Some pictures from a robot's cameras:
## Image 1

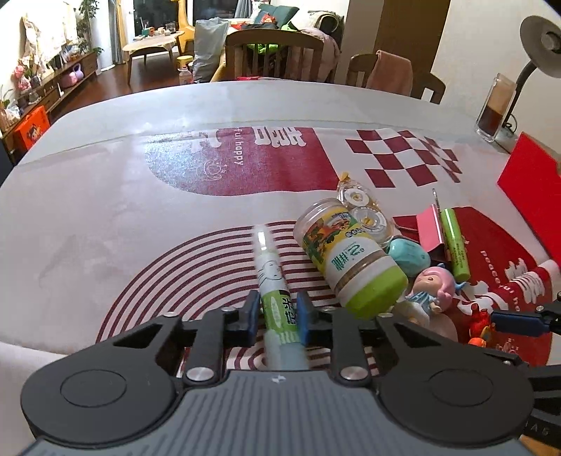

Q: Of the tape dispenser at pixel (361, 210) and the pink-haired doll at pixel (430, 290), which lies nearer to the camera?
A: The pink-haired doll.
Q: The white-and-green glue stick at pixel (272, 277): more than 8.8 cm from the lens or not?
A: Yep.
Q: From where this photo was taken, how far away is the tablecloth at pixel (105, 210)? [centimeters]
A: 21.0 cm.
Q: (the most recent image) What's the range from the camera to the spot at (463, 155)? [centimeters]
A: 36.2 cm.
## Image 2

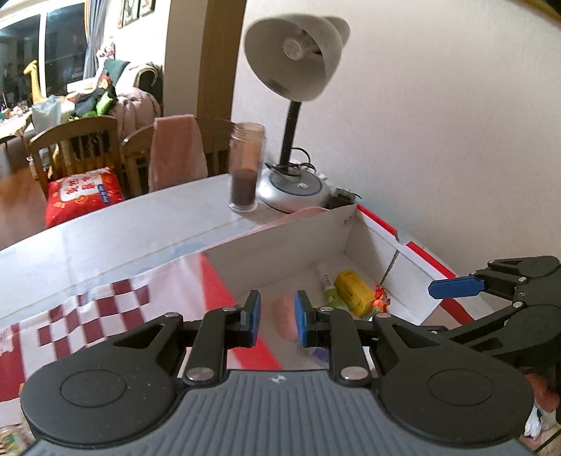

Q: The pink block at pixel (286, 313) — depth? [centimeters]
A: 34.2 cm.
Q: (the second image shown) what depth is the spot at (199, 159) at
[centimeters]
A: 93.1 cm.
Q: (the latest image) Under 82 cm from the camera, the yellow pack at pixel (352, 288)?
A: Yep.
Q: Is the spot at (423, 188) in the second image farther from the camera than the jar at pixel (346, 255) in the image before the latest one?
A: Yep.
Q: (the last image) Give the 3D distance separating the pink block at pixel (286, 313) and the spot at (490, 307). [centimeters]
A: 47.9 cm.
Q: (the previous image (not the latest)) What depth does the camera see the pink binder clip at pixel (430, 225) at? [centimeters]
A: 21.3 cm.
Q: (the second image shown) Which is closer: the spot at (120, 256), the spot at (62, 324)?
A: The spot at (62, 324).
